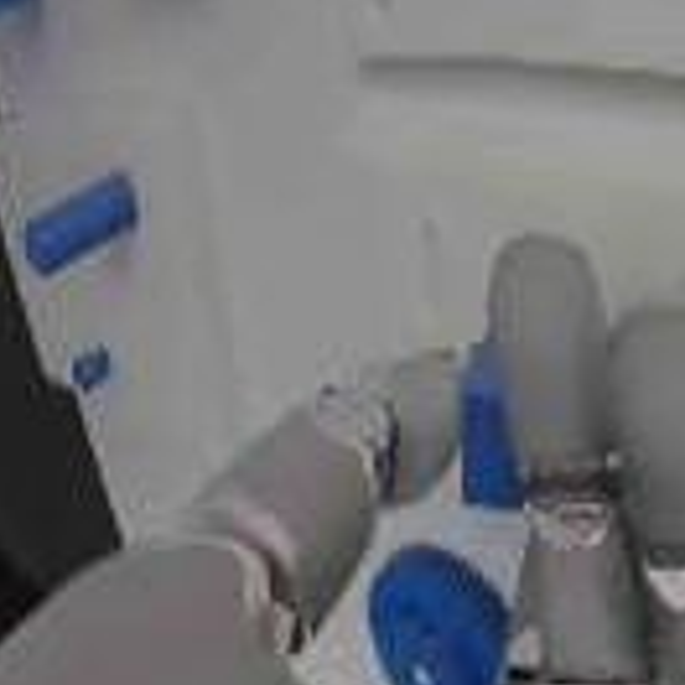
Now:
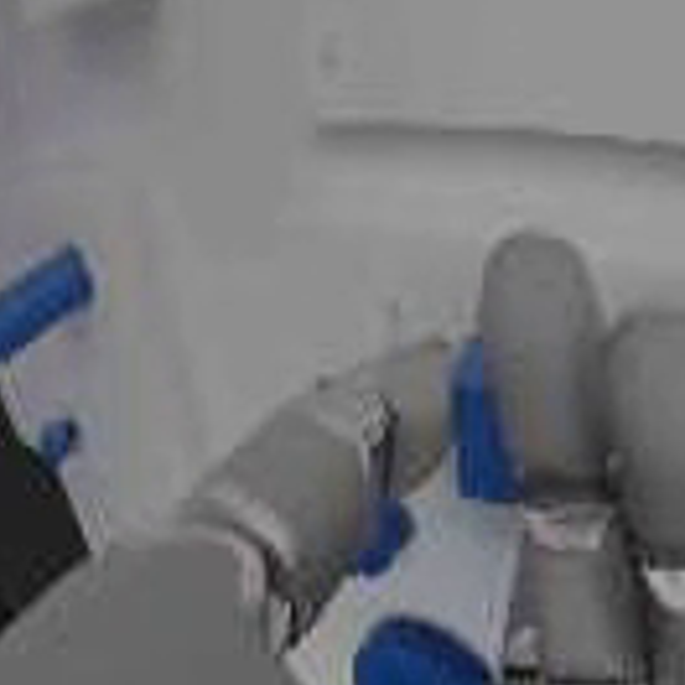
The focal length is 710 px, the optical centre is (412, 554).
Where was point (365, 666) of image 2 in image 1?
[379, 595]
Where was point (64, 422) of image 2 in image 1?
[97, 354]
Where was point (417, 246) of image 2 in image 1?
[453, 171]
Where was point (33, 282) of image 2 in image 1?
[79, 205]
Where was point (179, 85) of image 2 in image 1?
[235, 22]
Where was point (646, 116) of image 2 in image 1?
[664, 54]
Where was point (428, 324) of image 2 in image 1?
[459, 245]
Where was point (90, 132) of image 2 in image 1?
[145, 65]
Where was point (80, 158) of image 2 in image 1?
[133, 90]
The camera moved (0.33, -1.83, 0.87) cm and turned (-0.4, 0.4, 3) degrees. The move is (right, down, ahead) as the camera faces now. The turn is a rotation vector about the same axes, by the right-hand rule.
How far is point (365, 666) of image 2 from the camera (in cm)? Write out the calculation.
Match in image 1: (379, 595)
Lens distortion: too large to triangulate
Estimated depth ≈ 21.1 cm
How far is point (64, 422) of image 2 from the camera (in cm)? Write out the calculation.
Match in image 1: (97, 354)
Lens distortion: too large to triangulate
Estimated depth ≈ 24.1 cm
